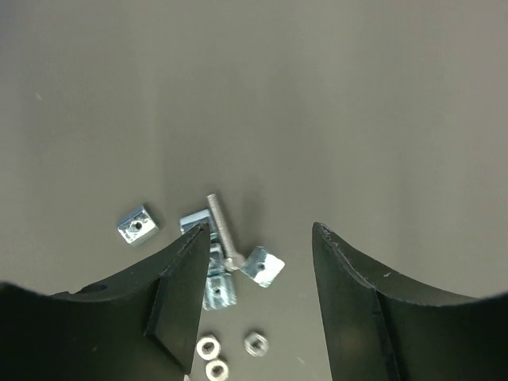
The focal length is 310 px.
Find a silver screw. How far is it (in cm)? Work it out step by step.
Pixel: (235, 259)
Edges: (212, 193), (237, 269)
Size in the image = sqrt((237 - 212)**2 + (269 - 193)**2) = 80 px
Real size ~ 5.0 cm
Depth = focal length * real size / size in the image = 310 * 5.0 / 80 = 19.4 cm
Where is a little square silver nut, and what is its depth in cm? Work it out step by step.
Pixel: (138, 226)
Edges: (123, 237), (150, 217)
Size in the image = sqrt((150 - 123)**2 + (237 - 217)**2) = 34 px
Real size ~ 2.0 cm
Depth = focal length * real size / size in the image = 310 * 2.0 / 34 = 18.2 cm
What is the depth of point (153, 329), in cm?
7.3
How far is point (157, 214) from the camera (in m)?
0.192
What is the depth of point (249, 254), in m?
0.200
